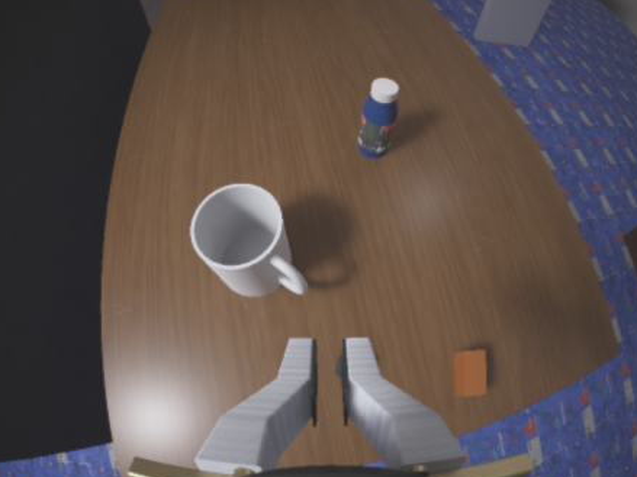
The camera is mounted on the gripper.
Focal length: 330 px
**Question:** What distance is there between point (530,235) and point (315,42) (centimeters)?
**Answer:** 50.2

**Question:** Taking depth into account, what's the distance between the bottle seen at (377,119) and point (68,167) (centimeters)?
**Answer:** 76.5

**Question:** Compared with the block seen at (470,373), is point (68,167) closer to the camera? Answer yes or no.
**Answer:** no

**Question:** How far does the camera sit from the bottle seen at (377,119) (centimeters)?
**Answer:** 36.5

**Question:** Which has the lower depth value, point (617,392) or point (530,235)?
**Answer:** point (530,235)

**Question:** What's the z-distance of the mug seen at (244,237) from the camera (centimeters)?
**Answer:** 38.6

